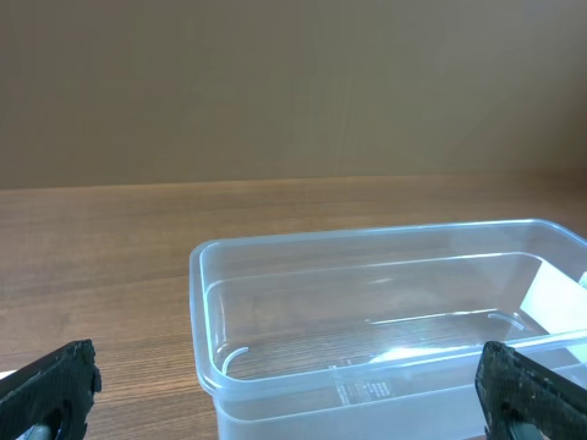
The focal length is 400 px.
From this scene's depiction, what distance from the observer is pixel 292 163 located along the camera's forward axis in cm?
62.4

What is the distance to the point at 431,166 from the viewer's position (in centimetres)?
68.8

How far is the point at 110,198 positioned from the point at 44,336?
255 millimetres

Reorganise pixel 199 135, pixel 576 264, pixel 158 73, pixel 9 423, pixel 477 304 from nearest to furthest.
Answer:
pixel 9 423
pixel 576 264
pixel 477 304
pixel 158 73
pixel 199 135

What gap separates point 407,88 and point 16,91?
53.2 cm

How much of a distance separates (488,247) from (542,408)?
29.8 centimetres

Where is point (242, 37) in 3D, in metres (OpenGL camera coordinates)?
(-0.066, 0.237, -0.513)

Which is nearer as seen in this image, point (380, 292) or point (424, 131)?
point (380, 292)

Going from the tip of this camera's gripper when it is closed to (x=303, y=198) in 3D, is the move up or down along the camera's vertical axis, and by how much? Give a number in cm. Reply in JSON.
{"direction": "up", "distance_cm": 6.5}

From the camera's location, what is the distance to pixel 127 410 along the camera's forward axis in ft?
0.88

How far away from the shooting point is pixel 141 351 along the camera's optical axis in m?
0.32

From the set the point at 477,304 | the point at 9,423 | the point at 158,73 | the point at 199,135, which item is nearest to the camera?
the point at 9,423

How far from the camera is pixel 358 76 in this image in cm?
57.6

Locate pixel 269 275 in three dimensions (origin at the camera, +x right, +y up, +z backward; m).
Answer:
(-0.017, -0.040, -0.287)

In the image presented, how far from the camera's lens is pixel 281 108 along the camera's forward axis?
1.883 ft

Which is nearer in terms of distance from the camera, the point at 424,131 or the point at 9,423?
the point at 9,423

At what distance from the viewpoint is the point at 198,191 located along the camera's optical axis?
1.889 ft

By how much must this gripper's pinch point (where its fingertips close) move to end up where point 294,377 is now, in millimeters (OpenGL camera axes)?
(2, -39, -89)

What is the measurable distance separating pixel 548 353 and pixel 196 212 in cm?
41.4

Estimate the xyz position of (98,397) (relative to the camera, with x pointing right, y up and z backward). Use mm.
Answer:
(-137, -125, -275)

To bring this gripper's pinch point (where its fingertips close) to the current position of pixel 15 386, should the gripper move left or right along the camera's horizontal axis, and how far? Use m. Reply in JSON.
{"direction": "left", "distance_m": 0.047}

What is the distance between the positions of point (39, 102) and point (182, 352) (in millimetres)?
389

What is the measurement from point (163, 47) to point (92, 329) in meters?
0.35

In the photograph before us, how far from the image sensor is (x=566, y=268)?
332 millimetres

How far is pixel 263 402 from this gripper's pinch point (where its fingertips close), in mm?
106

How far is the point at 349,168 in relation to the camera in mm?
651

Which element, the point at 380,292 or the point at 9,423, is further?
the point at 380,292
